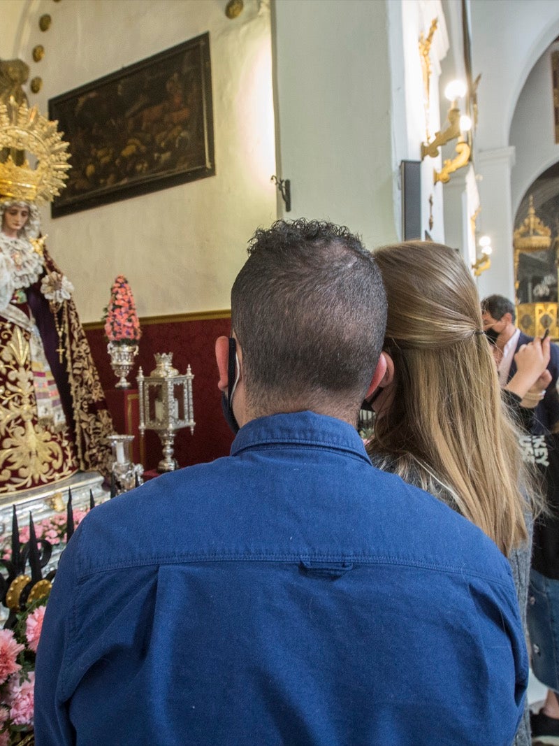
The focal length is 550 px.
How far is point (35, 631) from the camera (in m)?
1.391
